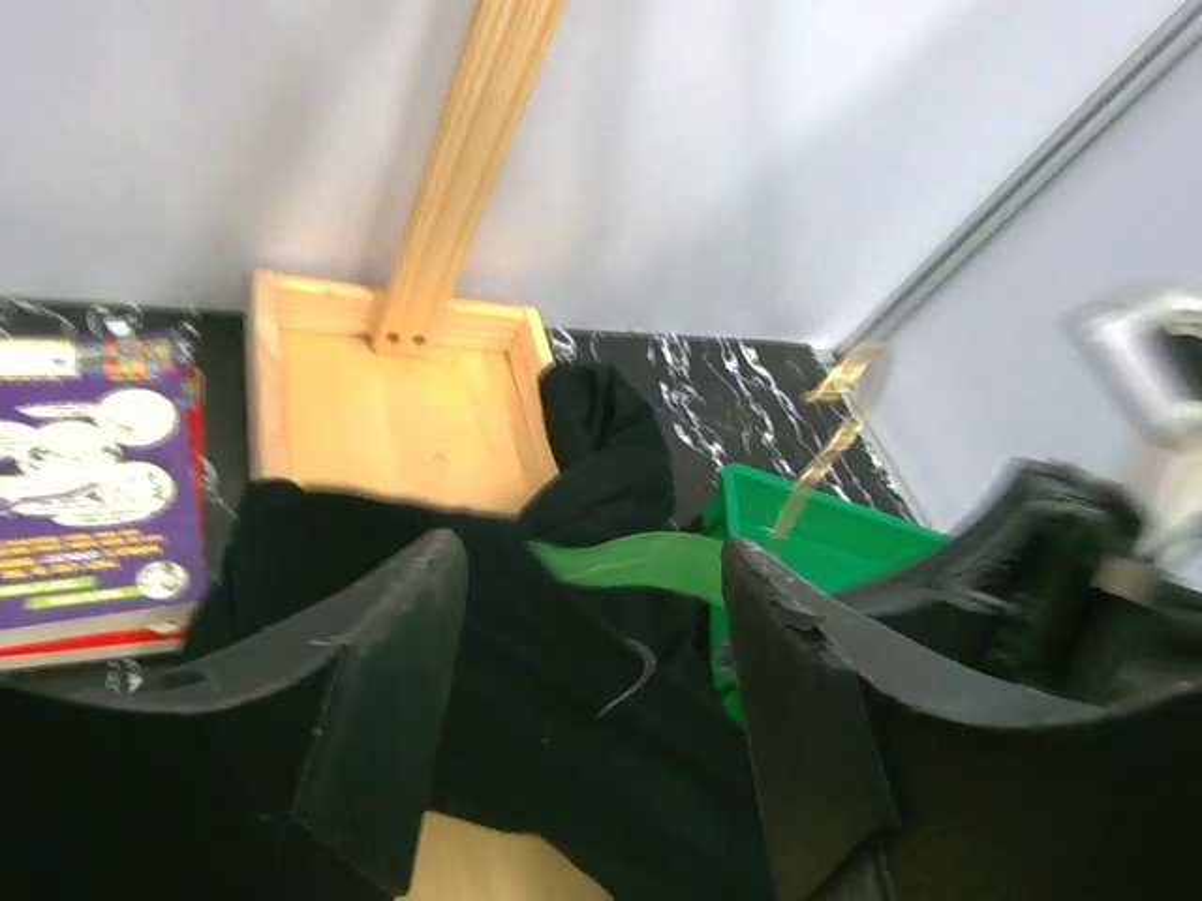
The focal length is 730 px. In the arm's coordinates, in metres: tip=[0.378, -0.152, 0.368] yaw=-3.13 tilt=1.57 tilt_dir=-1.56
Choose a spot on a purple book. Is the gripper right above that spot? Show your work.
Purple book: at (94, 488)
Going straight down, the gripper lands at: (337, 854)
Gap right in the image ~ -0.179 m
Gap up in the image ~ 0.173 m
Image right, in the arm's axes = (cos(yaw), sin(yaw)) = (cos(-3.13), sin(-3.13)) = (-1.000, -0.012)
Image up, in the arm's axes = (-sin(yaw), cos(yaw)) = (0.012, -1.000)
Move = gap right * image right + gap up * image up = -0.179 * (-1.000, -0.012) + 0.173 * (0.012, -1.000) = (0.181, -0.171) m
Goal = tip + move = (0.378, -0.152) + (0.181, -0.171) = (0.559, -0.323) m
Distance to move = sqrt(0.181**2 + (-0.171)**2) = 0.249 m
Lined up (within 0.02 m)? 0.249 >= 0.02, so no
